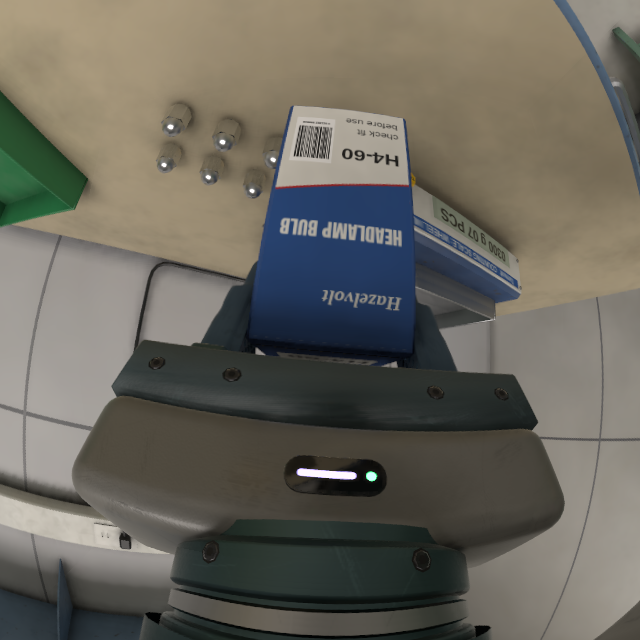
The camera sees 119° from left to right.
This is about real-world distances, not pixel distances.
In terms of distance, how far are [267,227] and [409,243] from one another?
5.5cm

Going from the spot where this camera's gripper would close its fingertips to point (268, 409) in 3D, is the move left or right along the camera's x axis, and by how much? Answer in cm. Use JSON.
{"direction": "left", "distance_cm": 1.7}

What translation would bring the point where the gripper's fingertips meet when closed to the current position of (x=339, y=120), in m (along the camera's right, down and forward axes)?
(0.004, -0.076, -0.036)

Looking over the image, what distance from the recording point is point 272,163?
0.254 metres

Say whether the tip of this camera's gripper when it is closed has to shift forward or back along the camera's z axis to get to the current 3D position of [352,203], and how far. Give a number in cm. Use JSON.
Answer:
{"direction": "back", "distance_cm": 4.6}

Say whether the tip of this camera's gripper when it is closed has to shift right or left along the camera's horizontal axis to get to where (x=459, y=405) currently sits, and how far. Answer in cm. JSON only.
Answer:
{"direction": "right", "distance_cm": 2.9}

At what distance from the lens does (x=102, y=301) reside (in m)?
0.529

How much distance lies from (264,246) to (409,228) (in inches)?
2.23

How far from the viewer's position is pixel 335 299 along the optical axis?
107mm

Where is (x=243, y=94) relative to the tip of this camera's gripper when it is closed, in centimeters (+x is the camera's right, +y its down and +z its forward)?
(-7.0, -16.9, 4.3)

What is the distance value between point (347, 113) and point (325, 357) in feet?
0.386

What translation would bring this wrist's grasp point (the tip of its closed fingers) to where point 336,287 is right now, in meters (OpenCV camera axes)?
(0.000, 0.008, -0.055)

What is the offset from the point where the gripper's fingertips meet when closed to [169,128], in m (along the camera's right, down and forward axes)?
(-0.134, -0.143, 0.043)

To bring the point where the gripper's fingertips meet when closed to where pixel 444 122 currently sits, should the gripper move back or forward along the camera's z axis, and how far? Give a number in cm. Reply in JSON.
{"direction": "forward", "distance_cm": 5.0}

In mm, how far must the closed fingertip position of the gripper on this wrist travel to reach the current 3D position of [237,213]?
299

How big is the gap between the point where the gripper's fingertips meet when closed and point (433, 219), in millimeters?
182

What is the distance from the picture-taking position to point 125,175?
1.011ft

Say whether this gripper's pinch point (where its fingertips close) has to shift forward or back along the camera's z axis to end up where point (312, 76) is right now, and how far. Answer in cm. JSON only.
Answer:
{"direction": "forward", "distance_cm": 2.3}

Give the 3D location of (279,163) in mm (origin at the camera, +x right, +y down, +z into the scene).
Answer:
(-17, -67, 120)

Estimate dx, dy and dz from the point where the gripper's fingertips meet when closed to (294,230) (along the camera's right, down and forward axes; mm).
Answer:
(-15, -14, -50)
